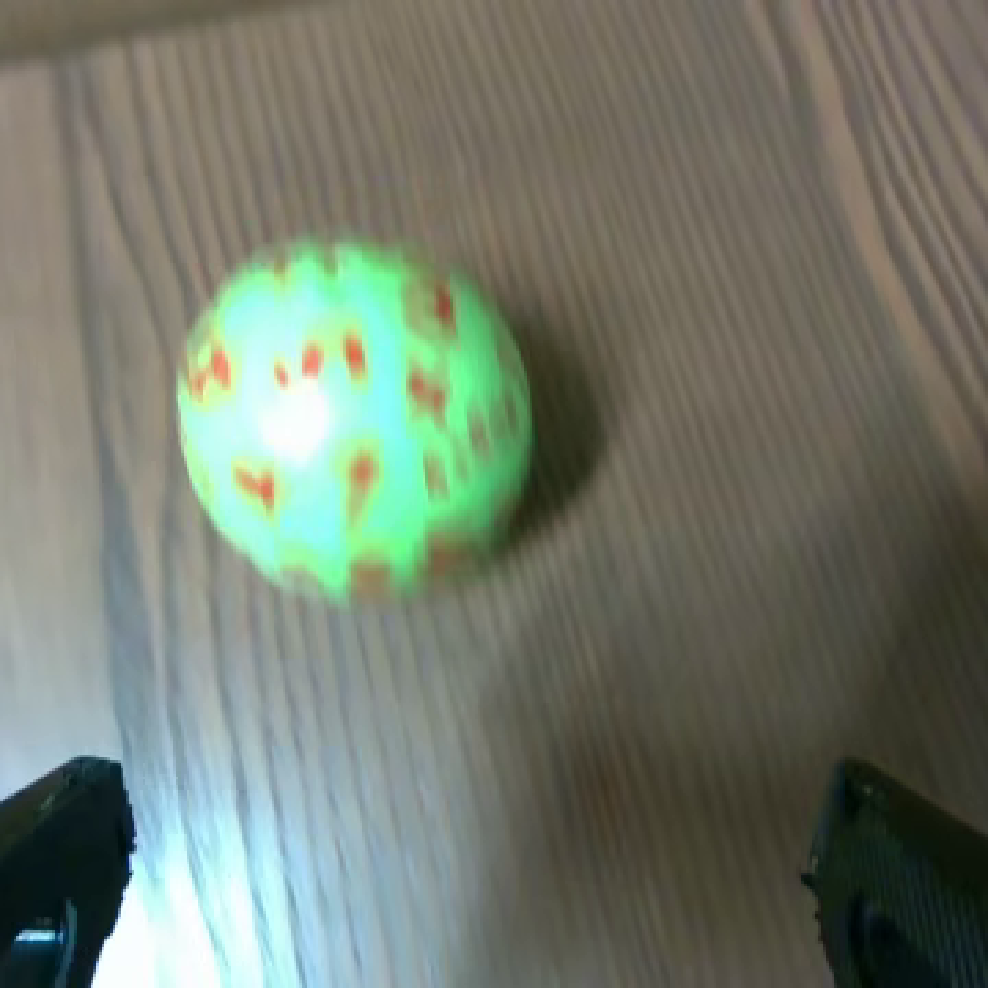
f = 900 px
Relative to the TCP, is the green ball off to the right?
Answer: no
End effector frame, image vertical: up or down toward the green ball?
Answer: up
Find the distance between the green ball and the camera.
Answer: 14.2 centimeters
